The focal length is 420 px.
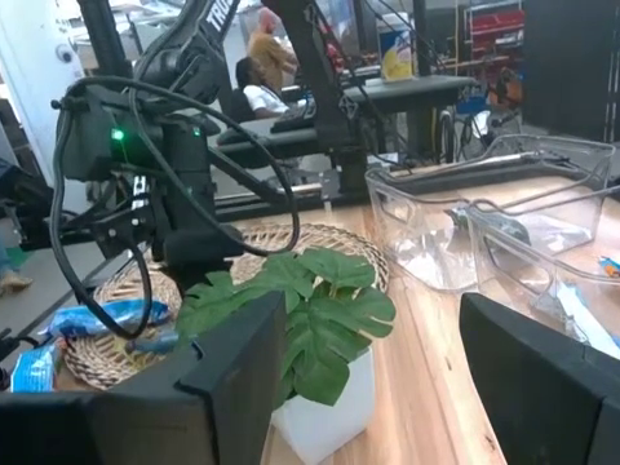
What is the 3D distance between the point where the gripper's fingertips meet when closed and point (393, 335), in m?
0.293

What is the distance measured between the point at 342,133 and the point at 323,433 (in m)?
0.517

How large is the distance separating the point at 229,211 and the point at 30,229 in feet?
1.300

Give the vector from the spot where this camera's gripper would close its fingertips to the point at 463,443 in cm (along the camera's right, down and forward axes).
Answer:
(8.3, 11.9, 15.9)

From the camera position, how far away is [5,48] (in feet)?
9.828

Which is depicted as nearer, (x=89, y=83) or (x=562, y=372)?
(x=562, y=372)

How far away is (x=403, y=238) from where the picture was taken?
48.3 centimetres

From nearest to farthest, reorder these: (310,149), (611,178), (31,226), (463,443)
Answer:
1. (463,443)
2. (611,178)
3. (31,226)
4. (310,149)

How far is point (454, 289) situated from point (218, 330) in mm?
394

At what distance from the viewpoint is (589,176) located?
0.658m

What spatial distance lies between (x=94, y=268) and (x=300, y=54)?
18.35 inches

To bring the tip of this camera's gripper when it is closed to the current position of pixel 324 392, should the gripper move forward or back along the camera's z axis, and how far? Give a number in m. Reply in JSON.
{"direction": "forward", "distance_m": 0.097}

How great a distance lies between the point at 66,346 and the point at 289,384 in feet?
1.135

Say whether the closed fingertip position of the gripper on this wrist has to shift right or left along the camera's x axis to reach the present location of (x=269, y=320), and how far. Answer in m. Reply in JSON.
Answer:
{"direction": "left", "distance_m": 0.025}

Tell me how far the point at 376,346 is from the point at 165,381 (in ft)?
1.098

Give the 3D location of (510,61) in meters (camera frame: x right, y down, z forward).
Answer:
(1.946, -1.656, 3.936)

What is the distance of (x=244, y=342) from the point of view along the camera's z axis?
75mm

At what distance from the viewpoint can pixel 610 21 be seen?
12.132ft

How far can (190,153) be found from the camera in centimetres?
40.2

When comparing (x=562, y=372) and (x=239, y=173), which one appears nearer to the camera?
(x=562, y=372)

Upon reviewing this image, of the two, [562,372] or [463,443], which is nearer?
[562,372]

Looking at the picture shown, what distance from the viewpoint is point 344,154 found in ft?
2.417

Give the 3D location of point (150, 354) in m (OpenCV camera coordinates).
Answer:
(-0.154, 0.119, 0.416)

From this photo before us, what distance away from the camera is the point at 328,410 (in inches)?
10.25

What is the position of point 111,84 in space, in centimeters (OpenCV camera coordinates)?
(-16.5, -12.4, 36.0)

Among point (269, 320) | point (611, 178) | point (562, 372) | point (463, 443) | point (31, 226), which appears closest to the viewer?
point (562, 372)

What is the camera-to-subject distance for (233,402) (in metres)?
0.067
